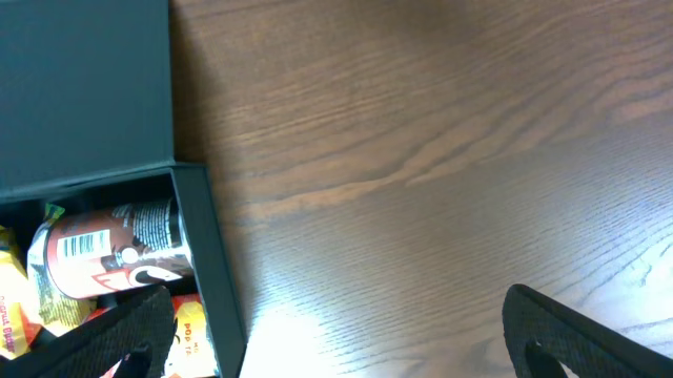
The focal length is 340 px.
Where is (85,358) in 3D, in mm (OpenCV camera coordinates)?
(-47, 32, 64)

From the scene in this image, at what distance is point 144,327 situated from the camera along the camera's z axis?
82 millimetres

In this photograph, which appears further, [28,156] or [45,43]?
[45,43]

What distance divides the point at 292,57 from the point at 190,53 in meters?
0.091

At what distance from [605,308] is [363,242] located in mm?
278

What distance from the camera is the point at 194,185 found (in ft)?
0.882

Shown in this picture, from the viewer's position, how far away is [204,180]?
0.987ft

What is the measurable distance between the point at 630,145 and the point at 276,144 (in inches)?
14.49

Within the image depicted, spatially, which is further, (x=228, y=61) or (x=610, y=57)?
(x=610, y=57)

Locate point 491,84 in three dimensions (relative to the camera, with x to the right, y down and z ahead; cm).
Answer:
(15.7, -10.2, 33.5)

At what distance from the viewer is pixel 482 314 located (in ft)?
1.152

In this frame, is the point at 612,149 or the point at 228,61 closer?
the point at 228,61

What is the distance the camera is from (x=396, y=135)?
32.9 centimetres

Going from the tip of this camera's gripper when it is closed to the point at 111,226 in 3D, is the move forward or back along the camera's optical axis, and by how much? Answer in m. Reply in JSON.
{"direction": "forward", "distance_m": 0.151}

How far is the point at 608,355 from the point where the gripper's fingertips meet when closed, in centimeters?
6.0

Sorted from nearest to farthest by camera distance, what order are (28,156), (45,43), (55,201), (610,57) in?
(28,156) < (45,43) < (55,201) < (610,57)

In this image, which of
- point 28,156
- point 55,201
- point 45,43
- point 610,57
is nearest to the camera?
point 28,156

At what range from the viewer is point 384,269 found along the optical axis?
1.105 feet

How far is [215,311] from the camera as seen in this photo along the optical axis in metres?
0.258

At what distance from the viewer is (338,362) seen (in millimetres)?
339

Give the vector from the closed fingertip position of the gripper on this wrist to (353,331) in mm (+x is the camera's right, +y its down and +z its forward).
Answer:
(21, 109, 243)

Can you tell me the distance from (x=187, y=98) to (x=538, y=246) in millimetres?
376

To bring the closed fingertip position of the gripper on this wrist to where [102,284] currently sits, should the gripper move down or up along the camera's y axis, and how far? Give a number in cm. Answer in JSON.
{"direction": "down", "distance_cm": 3.6}

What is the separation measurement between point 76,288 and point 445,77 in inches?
14.03

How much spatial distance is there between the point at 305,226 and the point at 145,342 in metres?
0.245

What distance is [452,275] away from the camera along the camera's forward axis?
0.345 metres

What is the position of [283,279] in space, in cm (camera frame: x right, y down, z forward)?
(-4.8, 8.9, 32.7)
